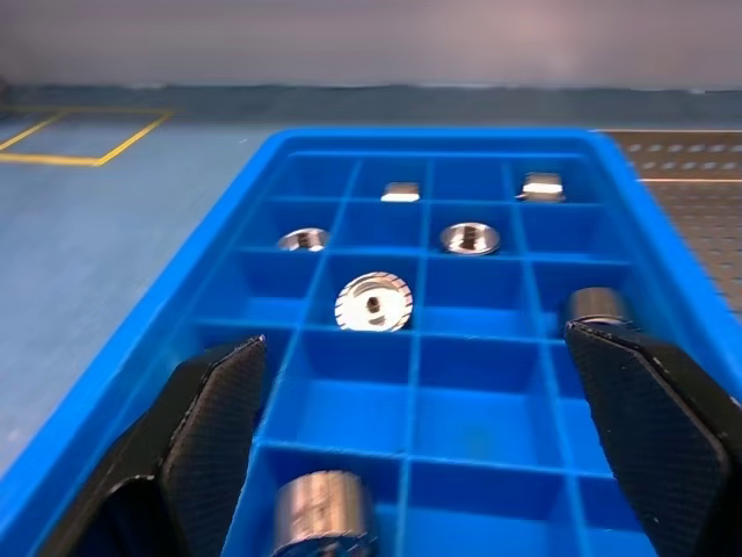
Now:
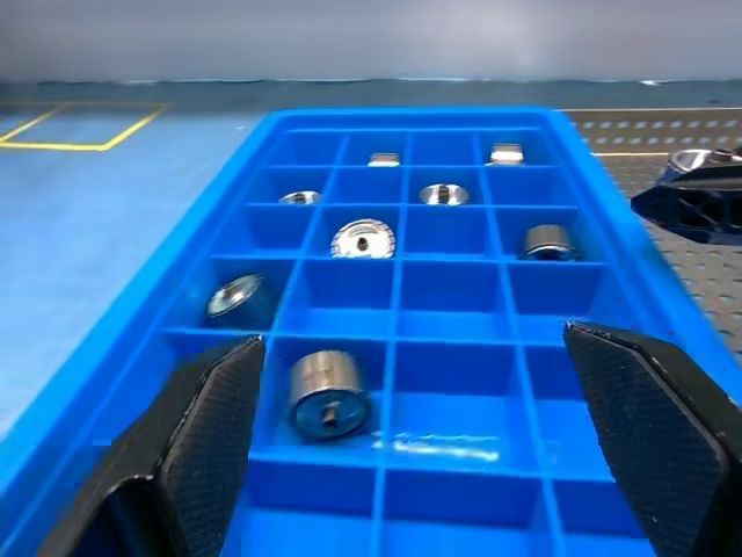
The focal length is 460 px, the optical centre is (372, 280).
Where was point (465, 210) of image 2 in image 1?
[496, 262]
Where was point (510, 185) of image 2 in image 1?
[549, 227]
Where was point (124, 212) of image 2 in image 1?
[113, 240]
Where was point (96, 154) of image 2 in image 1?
[91, 170]
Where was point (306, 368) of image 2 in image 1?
[298, 498]
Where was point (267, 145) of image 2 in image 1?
[267, 174]
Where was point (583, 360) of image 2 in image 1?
on the gripper
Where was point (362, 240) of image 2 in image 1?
[373, 300]
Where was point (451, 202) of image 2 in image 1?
[479, 246]
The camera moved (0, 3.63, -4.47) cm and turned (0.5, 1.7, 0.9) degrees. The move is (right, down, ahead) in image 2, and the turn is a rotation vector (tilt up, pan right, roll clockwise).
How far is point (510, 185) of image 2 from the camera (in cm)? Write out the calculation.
Same point in image 1: (549, 227)
Lens distortion: small
Without the rotation = (549, 227) rotated by (-0.5, -1.7, -0.9) degrees = (533, 229)
Parallax in y = 229 - 185 = 44 px
Pixels from centre = 229 - 280 = -51 px
Depth = (focal length * move down - pixels from centre * move ahead) / parallax = (460 * 3.63 - (-51) * (-4.47)) / 44 = (1669.8 - 227.97) / 44 = 1441.83 / 44 = 32.8 cm
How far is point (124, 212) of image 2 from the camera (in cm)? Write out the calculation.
Same point in image 1: (113, 240)
Lens distortion: small
Without the rotation = (113, 240) rotated by (-0.5, -1.7, -0.9) degrees = (94, 248)
Parallax in y = 248 - 212 = 36 px
Pixels from centre = 248 - 280 = -32 px
Depth = (focal length * move down - pixels from centre * move ahead) / parallax = (460 * 3.63 - (-32) * (-4.47)) / 36 = (1669.8 - 143.04) / 36 = 1526.76 / 36 = 42.4 cm
